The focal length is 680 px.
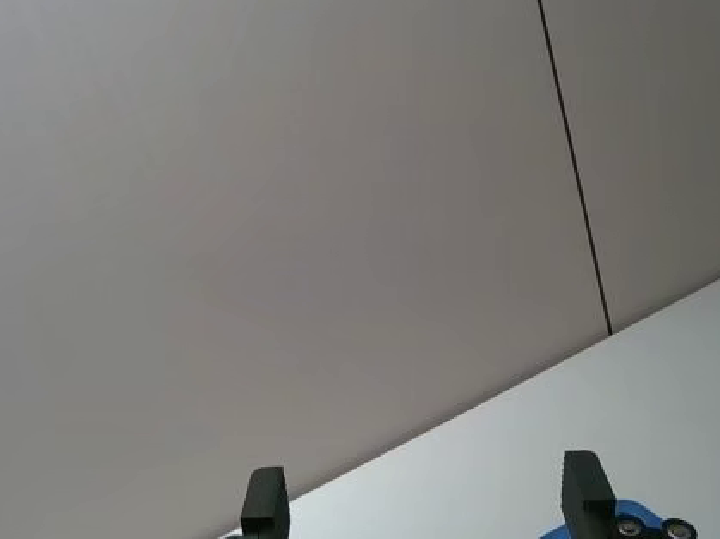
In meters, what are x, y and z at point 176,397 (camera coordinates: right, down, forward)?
(-0.143, 0.100, 0.537)

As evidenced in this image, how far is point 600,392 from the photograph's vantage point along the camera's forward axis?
58.6 centimetres

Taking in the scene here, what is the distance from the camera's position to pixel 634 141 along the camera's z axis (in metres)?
0.650

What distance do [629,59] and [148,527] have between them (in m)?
0.592

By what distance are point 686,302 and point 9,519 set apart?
2.082ft

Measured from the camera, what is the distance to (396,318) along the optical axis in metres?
0.596

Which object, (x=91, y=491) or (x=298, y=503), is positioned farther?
(x=298, y=503)

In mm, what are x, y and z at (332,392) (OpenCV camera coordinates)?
(-23, 105, 586)

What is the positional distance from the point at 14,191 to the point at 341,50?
26.0cm

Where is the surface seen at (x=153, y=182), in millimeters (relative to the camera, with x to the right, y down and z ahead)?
(-151, -64, 502)

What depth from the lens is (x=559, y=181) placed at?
24.82 inches

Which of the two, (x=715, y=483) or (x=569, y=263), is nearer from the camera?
(x=715, y=483)

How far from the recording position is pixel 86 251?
494mm

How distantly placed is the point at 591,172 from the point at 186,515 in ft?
1.558

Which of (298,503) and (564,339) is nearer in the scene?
(298,503)

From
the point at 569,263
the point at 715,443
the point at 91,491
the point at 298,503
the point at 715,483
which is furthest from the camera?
the point at 569,263

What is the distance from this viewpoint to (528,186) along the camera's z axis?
61.9 cm

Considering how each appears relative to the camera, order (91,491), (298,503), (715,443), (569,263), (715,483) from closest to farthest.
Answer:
(715,483) → (715,443) → (91,491) → (298,503) → (569,263)

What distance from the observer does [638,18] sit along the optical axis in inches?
24.44

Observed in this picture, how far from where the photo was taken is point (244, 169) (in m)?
0.524

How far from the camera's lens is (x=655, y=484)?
0.468 metres

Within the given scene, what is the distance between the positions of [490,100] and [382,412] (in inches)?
11.54

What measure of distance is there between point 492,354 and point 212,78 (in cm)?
35.2
